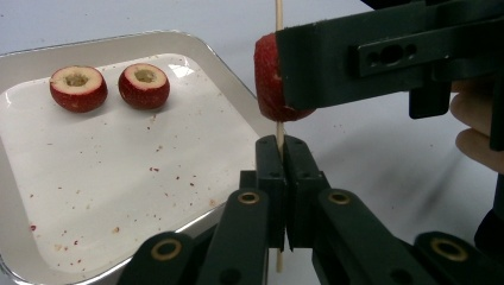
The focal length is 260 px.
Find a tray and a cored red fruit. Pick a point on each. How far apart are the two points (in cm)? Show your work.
Tray: at (118, 171), depth ≈ 14.5 cm
Cored red fruit: at (273, 108), depth ≈ 8.5 cm
Gap across the image ≈ 8.7 cm
Depth gap = 14.5 − 8.5 = 6.0 cm
Straight-line distance = √(gap across the image² + depth gap²) = √(8.7² + 6.0²) = 10.6 cm
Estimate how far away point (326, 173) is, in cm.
18.4
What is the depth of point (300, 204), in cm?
7.5
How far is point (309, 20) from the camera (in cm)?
32.3
